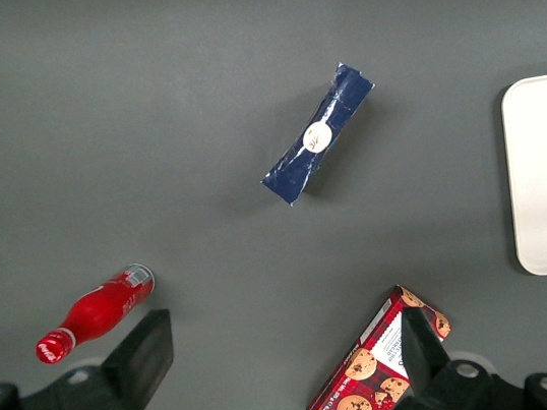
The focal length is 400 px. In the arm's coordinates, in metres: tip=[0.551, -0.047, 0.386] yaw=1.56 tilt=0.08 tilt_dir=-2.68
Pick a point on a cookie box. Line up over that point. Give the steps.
Cookie box: pixel (371, 390)
Going straight down, the gripper lands at: (310, 199)
Gap right in the image ≈ 0.073 m
Gap up in the image ≈ -0.231 m
Image right, in the arm's axes = (cos(yaw), sin(yaw)) = (cos(1.56), sin(1.56)) = (0.011, 1.000)
Image up, in the arm's axes = (-sin(yaw), cos(yaw)) = (-1.000, 0.011)
Move = gap right * image right + gap up * image up = 0.073 * (0.011, 1.000) + (-0.231) * (-1.000, 0.011) = (0.232, 0.070) m
Goal = tip + move = (0.551, -0.047) + (0.232, 0.070) = (0.783, 0.023) m
Distance to move = sqrt(0.232^2 + 0.070^2) = 0.242 m
Lined up before moving (within 0.02 m)? 0.242 >= 0.02, so no
